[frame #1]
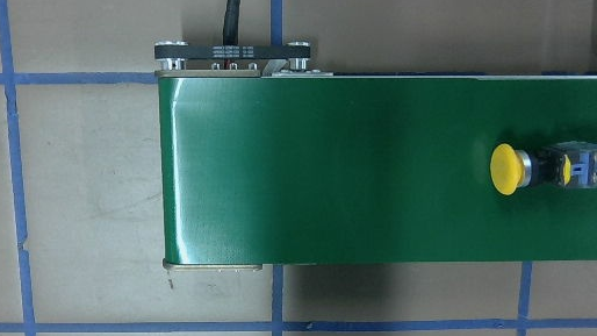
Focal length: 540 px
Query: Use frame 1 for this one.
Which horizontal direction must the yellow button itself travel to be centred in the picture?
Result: left
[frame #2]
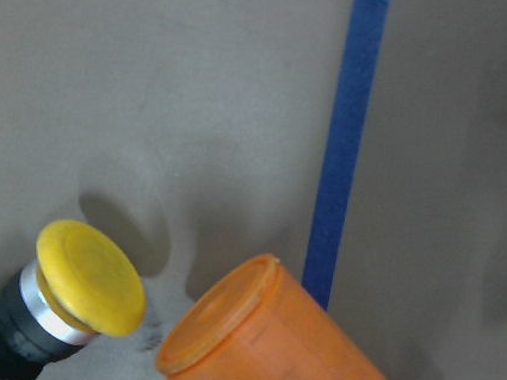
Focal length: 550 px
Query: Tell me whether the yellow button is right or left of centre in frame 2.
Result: left
